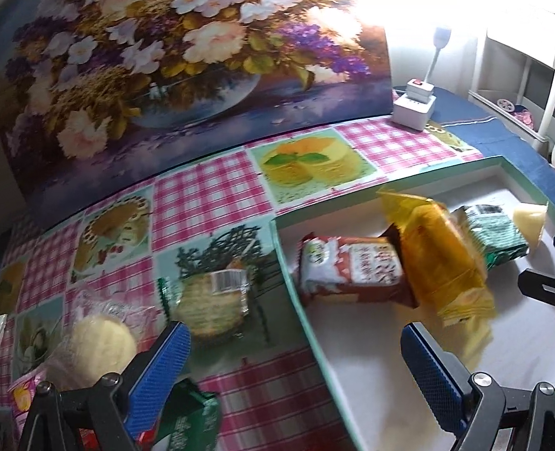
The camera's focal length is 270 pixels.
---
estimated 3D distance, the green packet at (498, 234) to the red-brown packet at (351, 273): 5.2 in.
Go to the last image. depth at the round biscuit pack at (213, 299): 6.7 in.
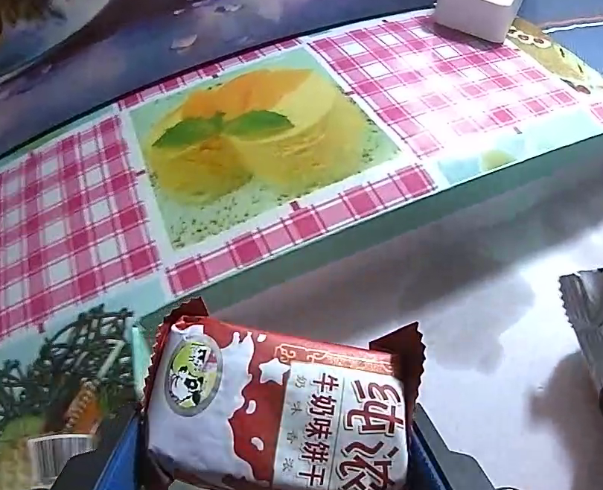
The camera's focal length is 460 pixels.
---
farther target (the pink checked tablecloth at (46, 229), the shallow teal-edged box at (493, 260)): The pink checked tablecloth.
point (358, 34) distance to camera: 10.8 in.
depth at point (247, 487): 3.7 in.
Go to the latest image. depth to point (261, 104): 9.4 in.
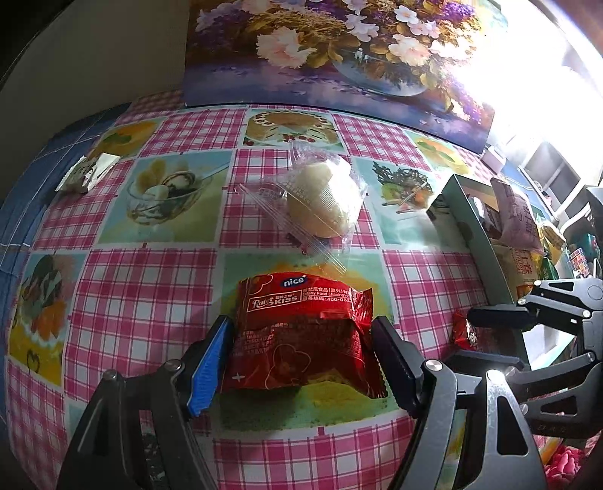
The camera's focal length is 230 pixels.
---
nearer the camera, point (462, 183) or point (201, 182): Point (201, 182).
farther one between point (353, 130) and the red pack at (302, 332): Point (353, 130).
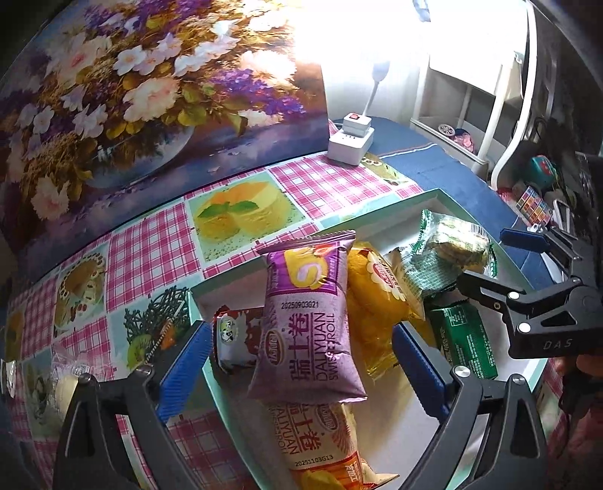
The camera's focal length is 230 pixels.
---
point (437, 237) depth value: 6.7 in.
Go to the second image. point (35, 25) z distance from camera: 8.3 in.
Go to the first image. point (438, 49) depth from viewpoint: 11.7 in.
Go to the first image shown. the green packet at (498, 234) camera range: 6.2 in.
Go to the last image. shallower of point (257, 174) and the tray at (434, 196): The tray at (434, 196).
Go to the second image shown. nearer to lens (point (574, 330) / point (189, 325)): Point (189, 325).
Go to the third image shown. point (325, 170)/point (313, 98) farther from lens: Point (313, 98).
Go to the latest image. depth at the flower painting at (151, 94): 7.2 in.
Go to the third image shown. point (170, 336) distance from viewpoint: 4.7 in.
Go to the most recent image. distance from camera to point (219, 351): 5.5 in.
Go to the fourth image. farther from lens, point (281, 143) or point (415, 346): Point (281, 143).
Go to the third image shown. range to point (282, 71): 10.1 in.
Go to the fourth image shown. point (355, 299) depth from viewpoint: 5.7 in.
